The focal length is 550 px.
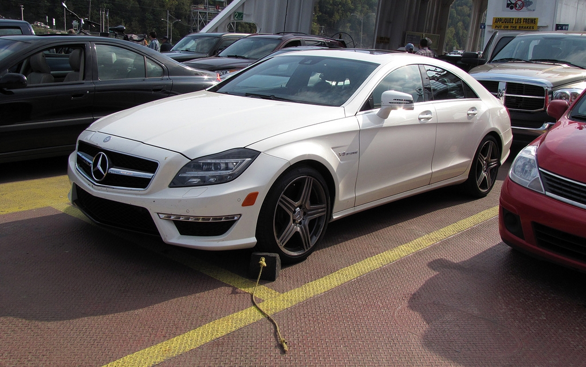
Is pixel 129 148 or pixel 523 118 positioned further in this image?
pixel 523 118

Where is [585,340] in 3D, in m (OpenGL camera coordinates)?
(1.72, -0.93, -3.24)

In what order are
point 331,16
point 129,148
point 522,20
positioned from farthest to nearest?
point 331,16, point 522,20, point 129,148

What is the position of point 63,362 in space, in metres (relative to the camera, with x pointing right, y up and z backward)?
(-1.13, -0.88, -2.71)

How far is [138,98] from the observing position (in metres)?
6.70

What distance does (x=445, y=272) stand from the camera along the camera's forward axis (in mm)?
4086

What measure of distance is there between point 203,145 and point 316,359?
154 cm

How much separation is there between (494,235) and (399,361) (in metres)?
2.45

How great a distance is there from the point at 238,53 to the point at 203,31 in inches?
875

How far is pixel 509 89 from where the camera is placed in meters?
8.62

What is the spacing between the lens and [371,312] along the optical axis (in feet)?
11.2

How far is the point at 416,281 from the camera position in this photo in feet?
12.8

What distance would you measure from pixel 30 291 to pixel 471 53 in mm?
9820

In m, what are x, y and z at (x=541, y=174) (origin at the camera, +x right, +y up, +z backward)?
(1.77, 0.07, -3.93)

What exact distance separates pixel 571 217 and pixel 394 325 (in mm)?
1408

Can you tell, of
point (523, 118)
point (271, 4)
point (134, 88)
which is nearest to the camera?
point (134, 88)

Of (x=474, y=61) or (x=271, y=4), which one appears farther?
(x=271, y=4)

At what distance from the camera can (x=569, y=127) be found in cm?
441

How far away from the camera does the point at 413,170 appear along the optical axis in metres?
4.95

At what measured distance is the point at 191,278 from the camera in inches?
146

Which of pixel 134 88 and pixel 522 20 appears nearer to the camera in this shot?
pixel 134 88

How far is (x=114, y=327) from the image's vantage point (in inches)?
120

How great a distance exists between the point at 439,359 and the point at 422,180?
2401 mm
